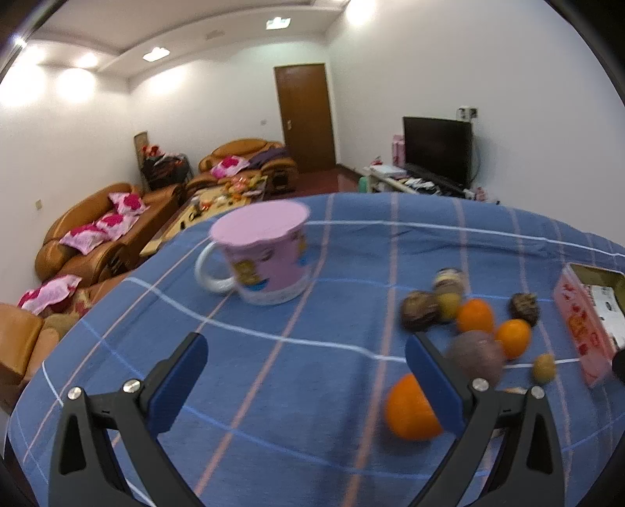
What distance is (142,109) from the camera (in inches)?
109.79

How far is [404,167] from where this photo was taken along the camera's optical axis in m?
1.863

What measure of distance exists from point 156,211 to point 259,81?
278.9 centimetres

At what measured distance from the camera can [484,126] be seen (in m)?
0.998

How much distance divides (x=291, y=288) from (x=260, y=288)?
0.032 meters

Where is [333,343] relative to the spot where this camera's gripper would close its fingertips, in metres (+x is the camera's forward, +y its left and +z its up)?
(0.062, -0.023, -0.029)

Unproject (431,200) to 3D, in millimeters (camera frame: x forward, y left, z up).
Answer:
(281, -168, 89)

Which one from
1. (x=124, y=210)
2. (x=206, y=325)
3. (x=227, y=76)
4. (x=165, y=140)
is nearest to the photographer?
(x=206, y=325)

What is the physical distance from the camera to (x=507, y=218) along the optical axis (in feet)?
0.765

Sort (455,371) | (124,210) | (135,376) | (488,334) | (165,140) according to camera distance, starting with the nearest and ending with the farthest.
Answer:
(455,371)
(488,334)
(135,376)
(124,210)
(165,140)

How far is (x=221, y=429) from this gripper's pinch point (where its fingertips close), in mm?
99

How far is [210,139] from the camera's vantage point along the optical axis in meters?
3.416

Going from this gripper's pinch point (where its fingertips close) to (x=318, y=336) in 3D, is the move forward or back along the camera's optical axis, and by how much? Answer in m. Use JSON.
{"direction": "forward", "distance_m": 0.071}

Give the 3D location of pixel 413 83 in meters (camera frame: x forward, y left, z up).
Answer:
(1.504, -0.958, 1.635)

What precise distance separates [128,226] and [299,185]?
2.484 m

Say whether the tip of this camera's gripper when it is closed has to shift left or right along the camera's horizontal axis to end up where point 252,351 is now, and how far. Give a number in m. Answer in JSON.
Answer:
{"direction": "left", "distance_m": 0.046}

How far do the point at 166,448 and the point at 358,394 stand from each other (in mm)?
149

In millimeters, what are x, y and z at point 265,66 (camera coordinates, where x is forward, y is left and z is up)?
(2946, 679, 3389)

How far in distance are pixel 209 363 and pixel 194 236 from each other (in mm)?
219

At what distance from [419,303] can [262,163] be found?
131.88 inches

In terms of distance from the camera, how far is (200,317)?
23.5 cm

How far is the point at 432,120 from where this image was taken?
129.4cm

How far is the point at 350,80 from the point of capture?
8.640 ft

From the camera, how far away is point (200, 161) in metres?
3.555

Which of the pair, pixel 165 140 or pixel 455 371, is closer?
pixel 455 371

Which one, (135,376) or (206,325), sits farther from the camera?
(206,325)

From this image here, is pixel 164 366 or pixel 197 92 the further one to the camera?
pixel 197 92
